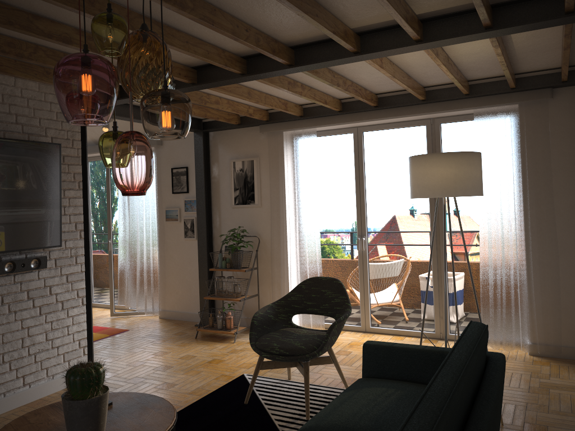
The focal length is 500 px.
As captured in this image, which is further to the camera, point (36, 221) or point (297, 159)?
point (297, 159)

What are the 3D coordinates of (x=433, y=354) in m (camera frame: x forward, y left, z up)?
(2.76, -0.81, -0.89)

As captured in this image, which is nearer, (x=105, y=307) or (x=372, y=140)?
(x=372, y=140)

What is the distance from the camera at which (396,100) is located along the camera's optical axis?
4911 mm

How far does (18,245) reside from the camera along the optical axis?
3710 millimetres

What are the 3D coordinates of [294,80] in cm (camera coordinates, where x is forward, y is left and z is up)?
(429, -6, 98)

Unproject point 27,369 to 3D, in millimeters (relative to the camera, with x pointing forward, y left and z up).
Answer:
(3799, 1988, -1339)

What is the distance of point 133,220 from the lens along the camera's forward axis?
6.67 meters

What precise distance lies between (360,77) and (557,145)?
1.82 meters

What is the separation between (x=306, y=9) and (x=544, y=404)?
3019 millimetres

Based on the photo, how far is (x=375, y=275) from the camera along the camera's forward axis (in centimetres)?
538

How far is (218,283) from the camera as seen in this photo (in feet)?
18.2

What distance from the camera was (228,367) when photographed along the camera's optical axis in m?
4.43

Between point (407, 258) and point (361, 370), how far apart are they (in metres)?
1.44

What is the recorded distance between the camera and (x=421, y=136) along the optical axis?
5.14 m

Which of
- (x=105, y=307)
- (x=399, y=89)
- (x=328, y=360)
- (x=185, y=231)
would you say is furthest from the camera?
(x=105, y=307)

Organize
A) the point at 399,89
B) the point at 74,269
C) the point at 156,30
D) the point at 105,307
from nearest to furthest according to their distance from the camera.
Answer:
the point at 156,30, the point at 74,269, the point at 399,89, the point at 105,307

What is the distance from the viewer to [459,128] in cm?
496

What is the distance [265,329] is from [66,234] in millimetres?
1848

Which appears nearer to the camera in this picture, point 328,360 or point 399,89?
point 328,360

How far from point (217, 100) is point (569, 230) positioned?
3374mm

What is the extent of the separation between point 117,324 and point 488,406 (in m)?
5.27

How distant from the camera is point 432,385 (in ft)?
5.75
